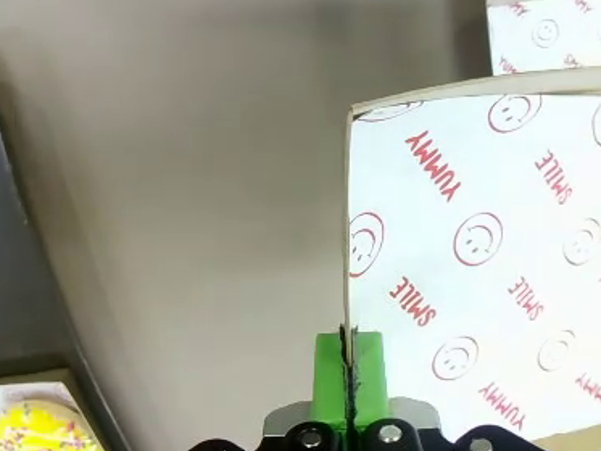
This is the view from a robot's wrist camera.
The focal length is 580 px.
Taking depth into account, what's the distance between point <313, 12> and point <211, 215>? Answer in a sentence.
The vector from point <313, 12> to point <211, 215> has a length of 5.2 in.
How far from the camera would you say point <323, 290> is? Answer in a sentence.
The distance between the camera and point <323, 290> comes out to 14.6 in.
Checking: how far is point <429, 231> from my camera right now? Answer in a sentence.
From the viewpoint of this photo, point <429, 231> is 5.3 in away.
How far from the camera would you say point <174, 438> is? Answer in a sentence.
Relative to the camera, point <174, 438> sits at a depth of 16.3 in.
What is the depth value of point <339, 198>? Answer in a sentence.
From where the picture was taken, point <339, 198> is about 13.7 in away.
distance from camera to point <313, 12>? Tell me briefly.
Point <313, 12> appears at a camera distance of 12.1 in.
